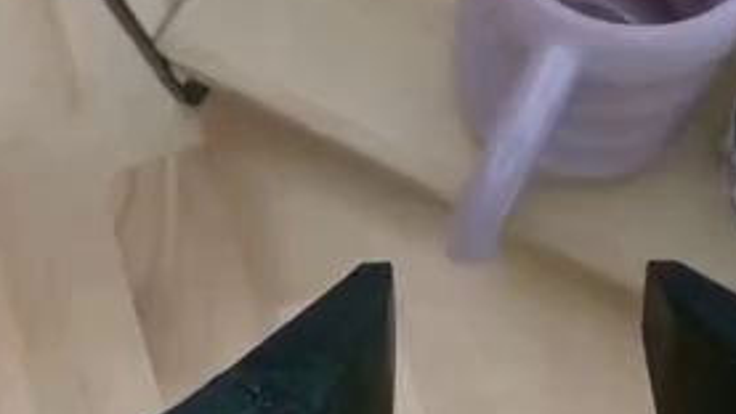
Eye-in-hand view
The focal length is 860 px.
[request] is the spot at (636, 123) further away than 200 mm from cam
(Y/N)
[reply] Y
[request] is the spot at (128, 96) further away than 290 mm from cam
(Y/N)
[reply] Y
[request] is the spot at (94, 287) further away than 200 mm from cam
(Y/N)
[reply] Y
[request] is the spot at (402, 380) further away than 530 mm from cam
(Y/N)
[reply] N
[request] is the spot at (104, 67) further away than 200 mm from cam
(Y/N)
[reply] Y
